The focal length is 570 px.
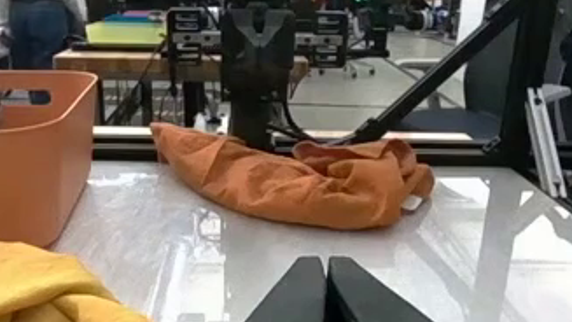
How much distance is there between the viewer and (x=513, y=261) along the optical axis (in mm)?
519

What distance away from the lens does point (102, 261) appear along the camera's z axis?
492mm

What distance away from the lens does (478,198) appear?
66.8cm

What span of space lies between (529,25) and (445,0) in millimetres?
4216

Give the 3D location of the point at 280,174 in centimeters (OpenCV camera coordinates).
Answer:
(-0.6, 1.5, 63.7)

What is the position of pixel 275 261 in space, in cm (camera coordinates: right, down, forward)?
(-1.0, 9.0, 50.4)

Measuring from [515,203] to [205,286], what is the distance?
1.264ft

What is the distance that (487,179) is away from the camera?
2.397 ft

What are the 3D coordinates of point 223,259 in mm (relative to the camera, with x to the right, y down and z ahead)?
(-56, 89, 504)

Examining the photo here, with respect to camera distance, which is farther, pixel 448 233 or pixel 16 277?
pixel 448 233

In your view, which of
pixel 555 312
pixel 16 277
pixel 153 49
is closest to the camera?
pixel 16 277

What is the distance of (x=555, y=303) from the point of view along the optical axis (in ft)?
1.482

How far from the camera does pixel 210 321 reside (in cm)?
41.4

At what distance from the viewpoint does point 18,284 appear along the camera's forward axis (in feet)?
1.160

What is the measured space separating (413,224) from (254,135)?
9.95 inches

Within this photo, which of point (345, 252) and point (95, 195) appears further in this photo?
point (95, 195)

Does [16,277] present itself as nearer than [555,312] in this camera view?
Yes

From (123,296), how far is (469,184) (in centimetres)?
45.7

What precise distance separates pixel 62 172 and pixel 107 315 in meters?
0.210

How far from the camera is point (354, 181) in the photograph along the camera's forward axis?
58.5cm

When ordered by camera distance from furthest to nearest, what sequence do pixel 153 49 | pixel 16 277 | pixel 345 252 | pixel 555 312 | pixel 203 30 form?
pixel 153 49 → pixel 203 30 → pixel 345 252 → pixel 555 312 → pixel 16 277

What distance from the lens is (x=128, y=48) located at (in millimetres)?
1848

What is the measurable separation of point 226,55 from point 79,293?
290 millimetres
